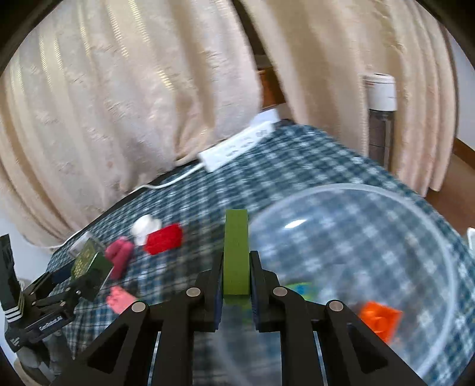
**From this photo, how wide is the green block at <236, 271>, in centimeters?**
1.4 cm

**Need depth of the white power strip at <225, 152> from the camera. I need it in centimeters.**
38.1 cm

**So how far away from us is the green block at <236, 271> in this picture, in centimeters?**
9.5 cm

